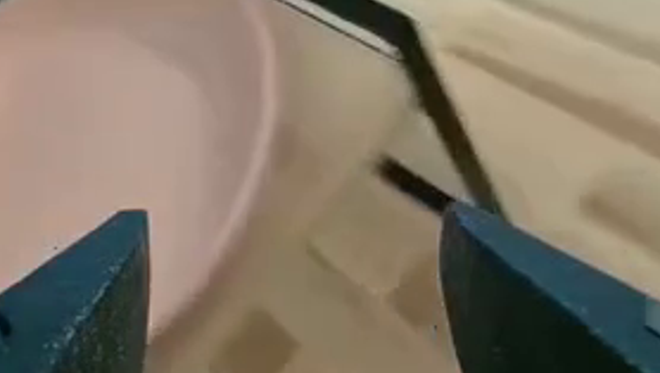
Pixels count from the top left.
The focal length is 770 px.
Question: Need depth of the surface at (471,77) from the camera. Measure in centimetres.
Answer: roughly 44.6 cm

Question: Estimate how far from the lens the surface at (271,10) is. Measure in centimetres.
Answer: roughly 31.4 cm

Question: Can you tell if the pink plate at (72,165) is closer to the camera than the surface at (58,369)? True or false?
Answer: false

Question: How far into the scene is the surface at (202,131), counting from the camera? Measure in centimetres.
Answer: roughly 29.8 cm

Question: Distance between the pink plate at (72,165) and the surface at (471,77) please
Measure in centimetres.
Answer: roughly 23.4 cm

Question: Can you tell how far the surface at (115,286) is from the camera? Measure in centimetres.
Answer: roughly 8.2 cm

